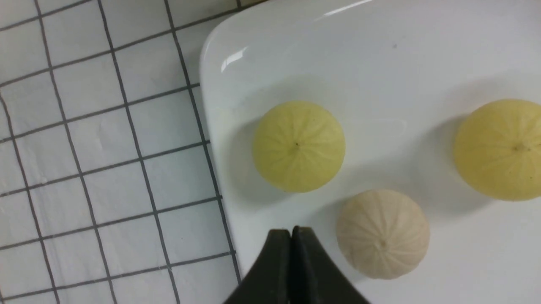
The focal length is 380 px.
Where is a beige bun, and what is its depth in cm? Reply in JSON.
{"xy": [383, 233], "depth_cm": 20.0}
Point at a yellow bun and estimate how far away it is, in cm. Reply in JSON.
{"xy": [298, 146], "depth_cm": 20.5}
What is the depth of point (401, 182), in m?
0.23
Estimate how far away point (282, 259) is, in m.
0.09
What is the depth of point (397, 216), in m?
0.20
